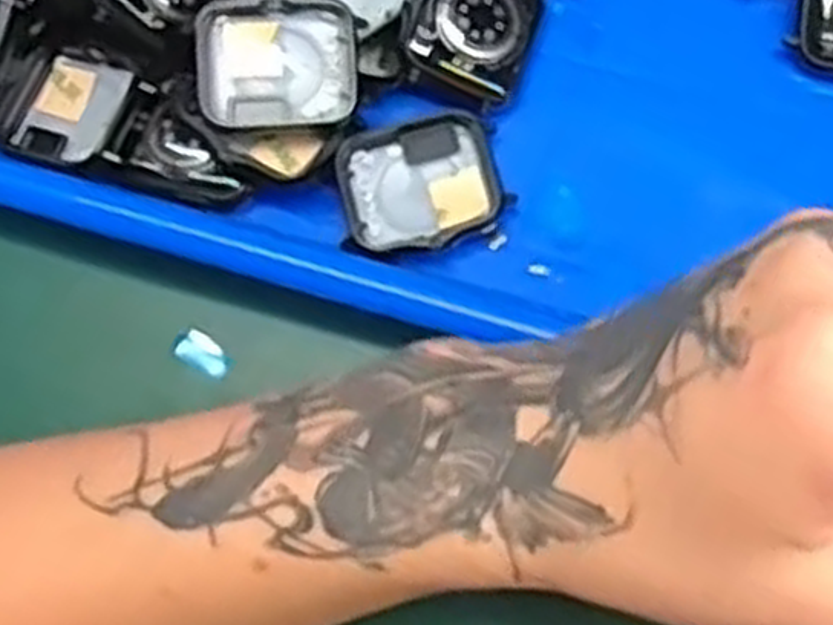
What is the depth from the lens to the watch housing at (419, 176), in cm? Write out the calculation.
Edge pixels: (341, 204), (495, 166)
Real span across the view ≈ 4.5 cm
Span in the image = sqrt((495 - 341)^2 + (204 - 166)^2) = 159 px
Focal length ≈ 1190 px
Distance from the camera = focal length * real span / span in the image = 1190 * 4.5 / 159 = 33.7 cm
